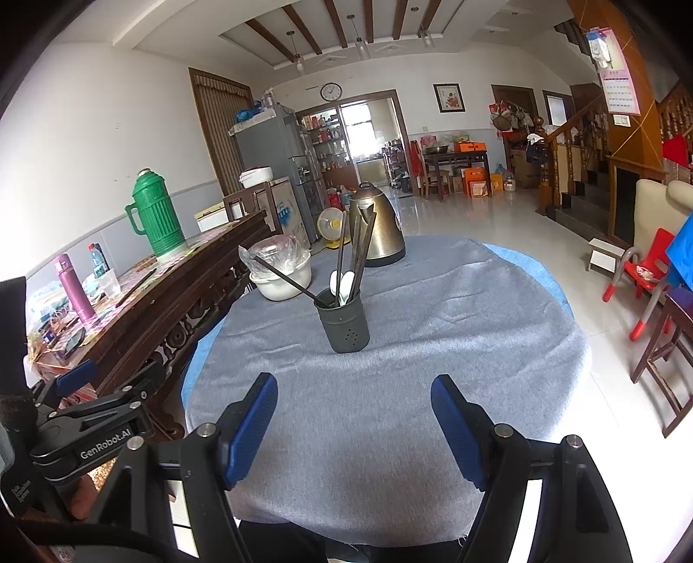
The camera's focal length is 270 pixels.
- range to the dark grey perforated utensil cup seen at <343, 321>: 0.433 meters
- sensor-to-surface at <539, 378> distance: 0.309 meters
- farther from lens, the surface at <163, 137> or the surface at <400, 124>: The surface at <400, 124>
